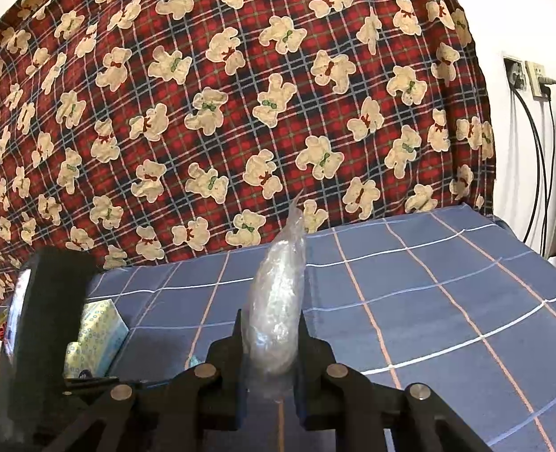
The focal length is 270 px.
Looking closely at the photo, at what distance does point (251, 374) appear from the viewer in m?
0.08

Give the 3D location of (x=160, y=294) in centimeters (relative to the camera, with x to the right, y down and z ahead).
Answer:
(-16.9, 9.6, 35.9)

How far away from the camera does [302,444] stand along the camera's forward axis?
0.13 m

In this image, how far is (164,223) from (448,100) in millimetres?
538

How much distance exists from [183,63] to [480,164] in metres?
0.52

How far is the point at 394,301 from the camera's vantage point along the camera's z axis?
0.823 ft

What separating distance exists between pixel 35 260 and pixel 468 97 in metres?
0.54

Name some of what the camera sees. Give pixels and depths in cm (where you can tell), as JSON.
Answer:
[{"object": "red bear-print blanket", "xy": [219, 96], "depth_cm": 37.5}, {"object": "clear crinkled plastic bag", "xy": [280, 297]}]

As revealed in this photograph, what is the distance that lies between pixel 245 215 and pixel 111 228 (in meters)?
0.25

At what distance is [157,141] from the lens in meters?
0.39

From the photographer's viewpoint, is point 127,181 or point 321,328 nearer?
point 321,328

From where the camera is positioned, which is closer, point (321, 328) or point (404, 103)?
point (321, 328)

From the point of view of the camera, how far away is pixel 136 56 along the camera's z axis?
1.071 feet

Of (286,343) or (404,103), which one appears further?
(404,103)

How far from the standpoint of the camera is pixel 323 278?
0.32m

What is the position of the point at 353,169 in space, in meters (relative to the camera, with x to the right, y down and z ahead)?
(0.120, -0.091, 0.418)

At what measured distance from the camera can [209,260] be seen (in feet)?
1.43

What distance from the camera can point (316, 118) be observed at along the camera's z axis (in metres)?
0.39
